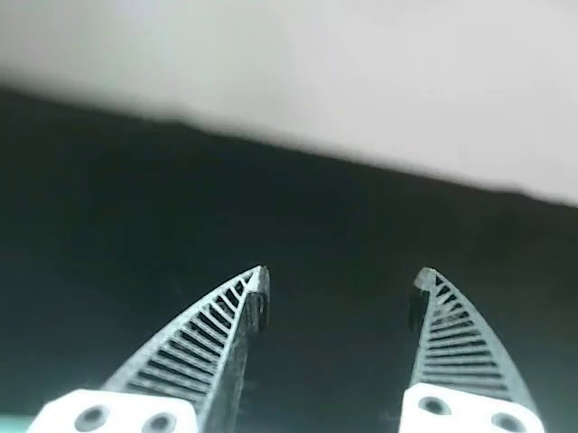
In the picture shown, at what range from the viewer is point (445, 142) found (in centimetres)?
43.3

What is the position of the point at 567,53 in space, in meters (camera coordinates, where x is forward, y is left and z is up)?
(0.371, -0.257, 0.143)

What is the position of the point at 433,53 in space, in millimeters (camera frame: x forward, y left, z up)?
(378, -137, 144)

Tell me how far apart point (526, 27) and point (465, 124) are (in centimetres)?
9.8

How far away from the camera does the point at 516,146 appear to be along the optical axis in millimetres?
428

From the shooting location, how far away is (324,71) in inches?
15.30

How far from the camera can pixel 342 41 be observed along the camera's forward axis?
0.371m

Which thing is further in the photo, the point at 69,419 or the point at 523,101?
the point at 523,101

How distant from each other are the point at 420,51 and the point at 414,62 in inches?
0.41

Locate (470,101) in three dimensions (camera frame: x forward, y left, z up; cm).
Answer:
(40.6, -18.4, 10.7)

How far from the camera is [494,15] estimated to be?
13.83 inches

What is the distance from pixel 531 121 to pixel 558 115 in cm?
2.5

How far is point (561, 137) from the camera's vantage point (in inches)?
16.42

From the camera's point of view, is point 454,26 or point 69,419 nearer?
point 69,419

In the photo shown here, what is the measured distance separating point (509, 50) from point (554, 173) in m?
0.146

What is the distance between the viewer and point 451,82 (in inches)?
15.54

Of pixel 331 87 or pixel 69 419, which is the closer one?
pixel 69 419

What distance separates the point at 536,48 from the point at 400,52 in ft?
0.400

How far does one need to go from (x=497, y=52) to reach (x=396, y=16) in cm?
10.2

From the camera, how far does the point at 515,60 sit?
1.247ft

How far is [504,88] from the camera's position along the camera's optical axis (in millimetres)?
397
